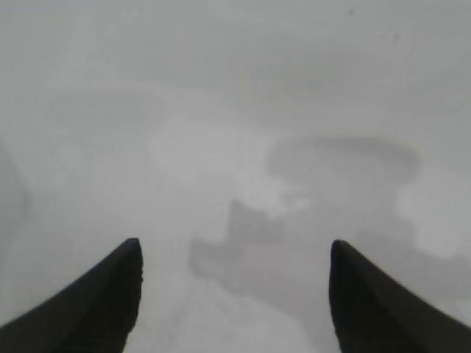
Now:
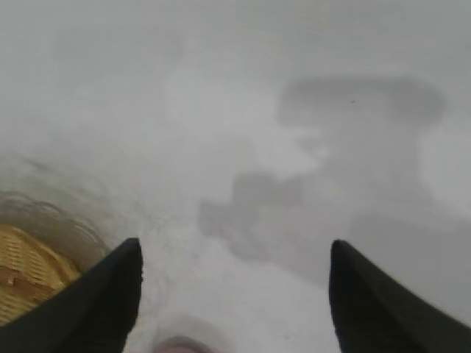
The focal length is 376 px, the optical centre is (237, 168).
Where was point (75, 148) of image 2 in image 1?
[57, 230]
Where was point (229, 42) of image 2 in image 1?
[205, 131]
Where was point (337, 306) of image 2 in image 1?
on the gripper
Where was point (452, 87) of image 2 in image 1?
[403, 172]
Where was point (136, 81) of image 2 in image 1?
[119, 166]
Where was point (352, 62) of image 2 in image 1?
[314, 150]
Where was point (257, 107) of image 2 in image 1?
[231, 189]
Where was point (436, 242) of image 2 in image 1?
hidden
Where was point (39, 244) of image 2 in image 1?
out of view
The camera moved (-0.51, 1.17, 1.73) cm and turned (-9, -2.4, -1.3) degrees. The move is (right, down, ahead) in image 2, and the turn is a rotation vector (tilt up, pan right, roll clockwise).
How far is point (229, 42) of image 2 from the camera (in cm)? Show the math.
Match in image 1: (205, 131)
Lens distortion: small
With the camera's turn undone = (205, 131) rotated by (9, 2.4, 1.3) degrees = (222, 70)
Disparity in y = 70 - 42 = 28 px
Pixels from centre = 70 - 168 = -98 px
Depth = (focal length · move down - pixels from centre · move ahead) / disparity = (376 · 1.17 - (-98) · 1.73) / 28 = (439.92 - (-169.54)) / 28 = 609.46 / 28 = 21.8 cm
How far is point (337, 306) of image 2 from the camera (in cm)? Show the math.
Match in image 1: it moves with the camera, so can't triangulate
Depth by eye ≈ 11.2 cm
